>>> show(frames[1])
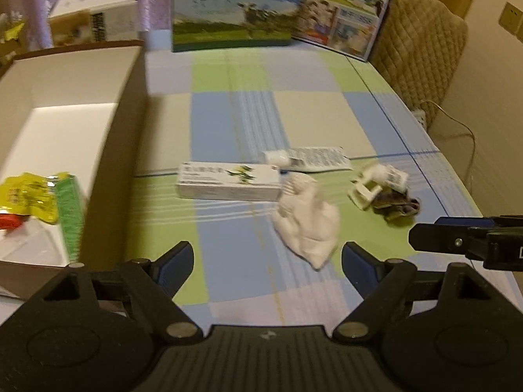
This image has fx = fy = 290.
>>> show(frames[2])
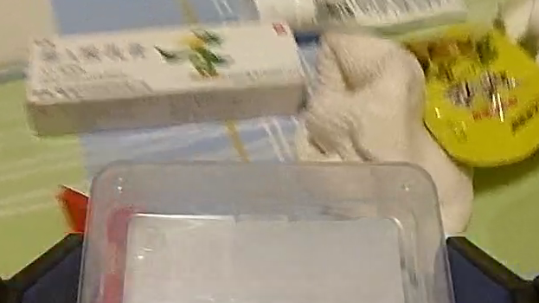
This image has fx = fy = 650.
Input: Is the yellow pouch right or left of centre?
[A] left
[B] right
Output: B
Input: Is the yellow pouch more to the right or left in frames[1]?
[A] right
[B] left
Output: B
